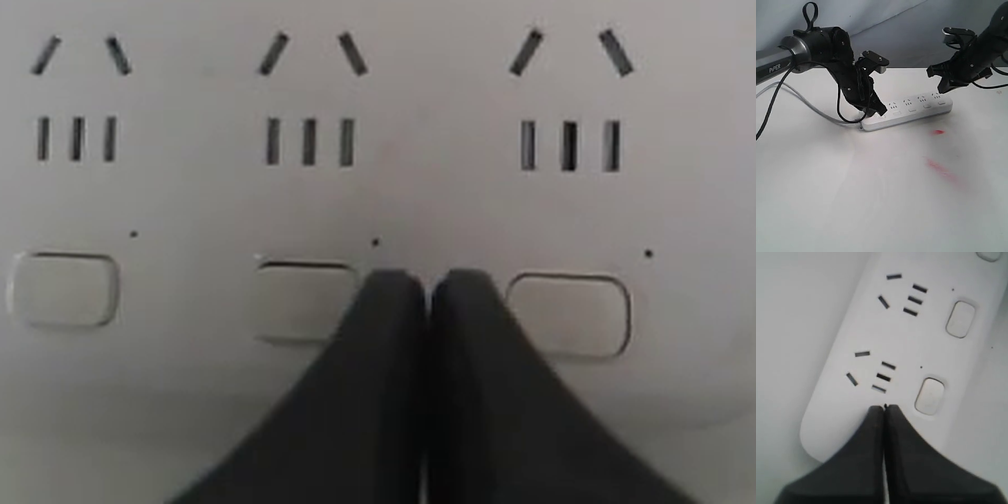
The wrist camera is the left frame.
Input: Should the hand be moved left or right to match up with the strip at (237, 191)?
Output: left
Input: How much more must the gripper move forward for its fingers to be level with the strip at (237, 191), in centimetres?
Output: around 5.8 centimetres
